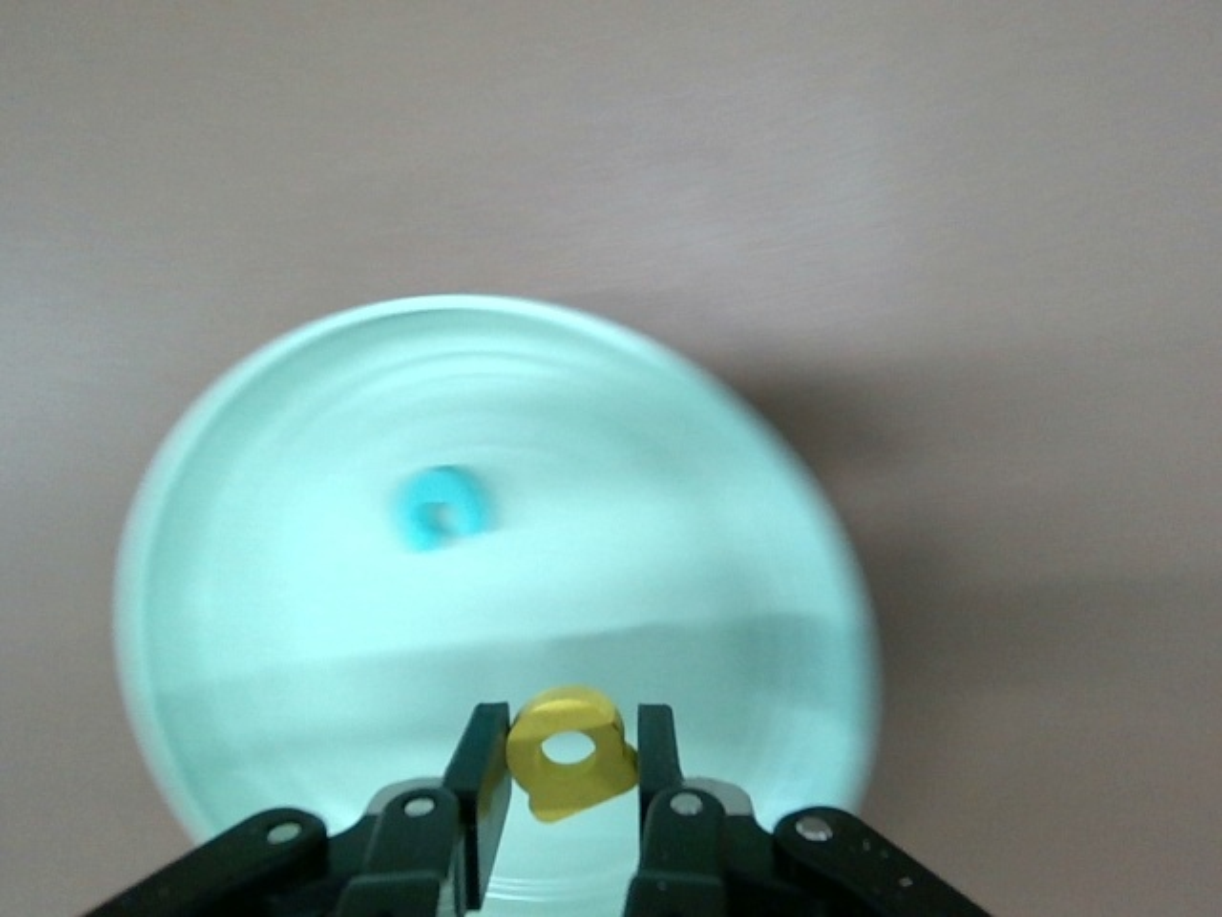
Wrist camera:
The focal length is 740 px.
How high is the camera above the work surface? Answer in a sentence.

It's 0.194 meters up.

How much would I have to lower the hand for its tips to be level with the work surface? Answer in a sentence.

I'd estimate 0.047 meters.

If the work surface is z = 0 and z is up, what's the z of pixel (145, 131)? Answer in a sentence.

Its height is 0.000 meters.

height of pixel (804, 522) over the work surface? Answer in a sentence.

It's 0.018 meters up.

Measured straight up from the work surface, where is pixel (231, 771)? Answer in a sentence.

Its height is 0.019 meters.

